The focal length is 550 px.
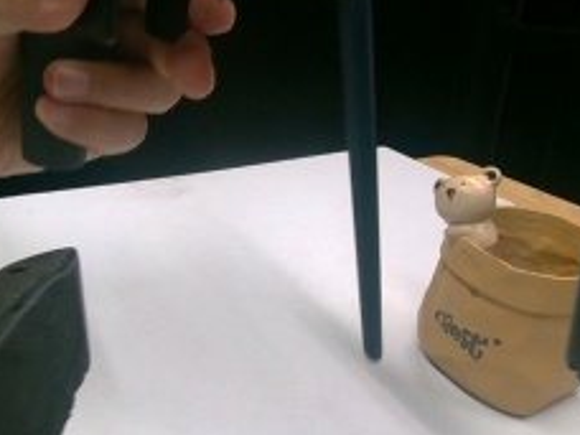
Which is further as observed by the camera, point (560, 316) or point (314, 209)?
point (314, 209)

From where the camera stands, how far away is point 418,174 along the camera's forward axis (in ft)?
1.894

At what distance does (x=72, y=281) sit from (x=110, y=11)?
4.08 inches

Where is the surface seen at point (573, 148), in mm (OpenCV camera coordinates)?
(762, -183, 1507)

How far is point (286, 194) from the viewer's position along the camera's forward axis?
0.515 meters

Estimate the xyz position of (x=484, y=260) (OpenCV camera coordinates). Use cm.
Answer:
(8.5, 1.9, 24.4)

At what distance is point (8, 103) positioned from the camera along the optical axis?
21.2cm

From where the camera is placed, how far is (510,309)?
24.0 cm

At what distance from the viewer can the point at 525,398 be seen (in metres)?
0.252

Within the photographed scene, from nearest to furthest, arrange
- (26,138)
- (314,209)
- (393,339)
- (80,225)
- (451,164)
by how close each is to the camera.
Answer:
(26,138)
(393,339)
(80,225)
(314,209)
(451,164)

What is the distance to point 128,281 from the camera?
36.3 cm

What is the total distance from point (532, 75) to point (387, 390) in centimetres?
141.5

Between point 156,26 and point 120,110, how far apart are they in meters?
0.038

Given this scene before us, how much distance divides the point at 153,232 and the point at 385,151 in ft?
1.043

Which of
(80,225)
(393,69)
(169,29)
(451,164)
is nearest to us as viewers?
(169,29)

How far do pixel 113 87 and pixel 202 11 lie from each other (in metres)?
0.041

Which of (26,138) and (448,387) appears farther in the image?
(448,387)

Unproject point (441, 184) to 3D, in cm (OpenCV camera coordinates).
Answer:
(7.2, -1.5, 26.5)

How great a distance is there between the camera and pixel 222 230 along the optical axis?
1.448ft

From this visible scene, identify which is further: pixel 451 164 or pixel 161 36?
pixel 451 164

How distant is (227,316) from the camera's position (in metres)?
0.329

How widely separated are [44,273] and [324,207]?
0.413m

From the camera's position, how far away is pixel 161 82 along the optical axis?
0.202 m
